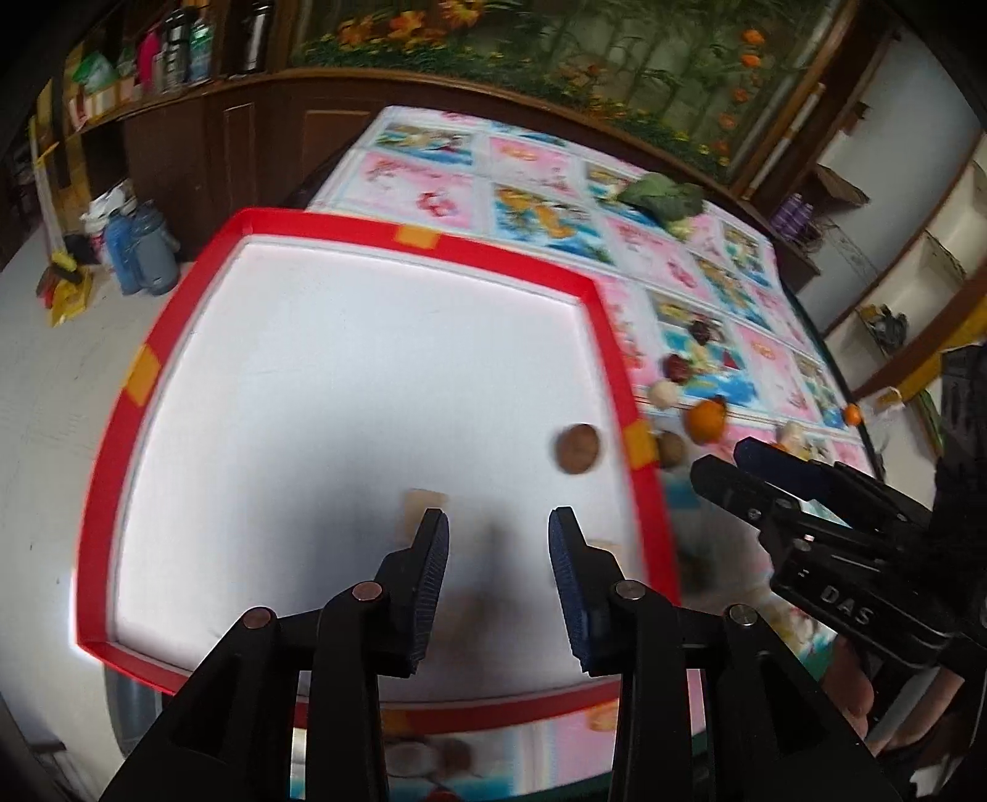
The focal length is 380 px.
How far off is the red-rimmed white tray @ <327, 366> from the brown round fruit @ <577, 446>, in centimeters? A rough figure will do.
14
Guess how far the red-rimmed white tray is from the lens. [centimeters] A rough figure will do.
18
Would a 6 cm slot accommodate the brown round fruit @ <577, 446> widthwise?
Yep
